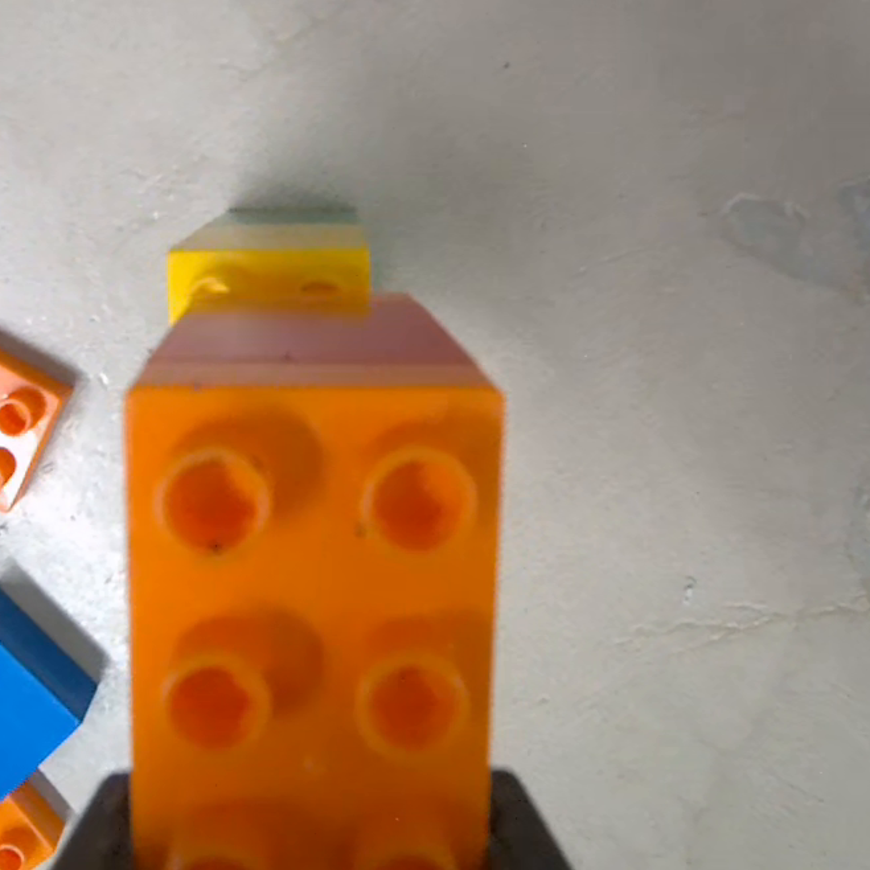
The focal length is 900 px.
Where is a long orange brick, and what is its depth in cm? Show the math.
Location: (308, 590)
Edge pixels: (131, 683), (491, 683)
Size in pixels = 491 - 131 = 360 px
Physical size ≈ 3.4 cm
Depth = focal length · physical size / size in pixels = 900 · 3.4 / 360 = 8.5 cm
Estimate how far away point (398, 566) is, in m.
0.085
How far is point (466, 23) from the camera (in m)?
0.206
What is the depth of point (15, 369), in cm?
21.6
